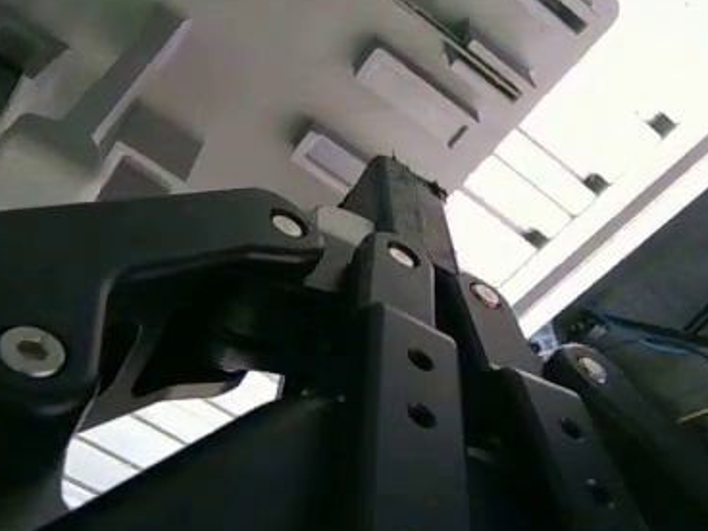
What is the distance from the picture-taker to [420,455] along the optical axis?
78 mm

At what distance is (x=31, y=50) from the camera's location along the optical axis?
32.1 centimetres

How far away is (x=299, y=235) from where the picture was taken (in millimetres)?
113

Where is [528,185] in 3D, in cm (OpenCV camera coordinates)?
(8.4, -3.9, 36.8)

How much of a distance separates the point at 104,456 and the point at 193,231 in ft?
1.384

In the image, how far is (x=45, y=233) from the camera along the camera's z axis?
86mm

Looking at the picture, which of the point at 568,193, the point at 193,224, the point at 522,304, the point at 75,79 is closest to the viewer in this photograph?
the point at 193,224

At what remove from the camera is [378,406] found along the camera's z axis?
8.1 cm

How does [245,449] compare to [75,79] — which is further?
[75,79]

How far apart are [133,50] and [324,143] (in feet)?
0.315

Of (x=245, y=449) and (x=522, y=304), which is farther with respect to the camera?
(x=522, y=304)

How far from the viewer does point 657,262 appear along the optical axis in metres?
1.366

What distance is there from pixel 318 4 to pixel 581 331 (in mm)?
1206

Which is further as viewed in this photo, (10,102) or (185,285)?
(10,102)

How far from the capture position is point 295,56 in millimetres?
326

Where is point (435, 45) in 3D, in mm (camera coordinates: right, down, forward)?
(35, -94, 321)

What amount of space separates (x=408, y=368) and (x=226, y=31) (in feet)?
0.863

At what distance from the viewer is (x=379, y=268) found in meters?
0.113

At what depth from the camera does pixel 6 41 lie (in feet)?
1.040

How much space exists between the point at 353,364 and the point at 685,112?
30.5cm

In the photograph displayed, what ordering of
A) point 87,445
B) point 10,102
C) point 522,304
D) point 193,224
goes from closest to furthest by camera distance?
point 193,224 → point 10,102 → point 522,304 → point 87,445

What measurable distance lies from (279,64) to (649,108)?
0.169 meters

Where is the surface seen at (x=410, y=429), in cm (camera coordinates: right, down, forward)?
(0.6, 1.7, 8.1)
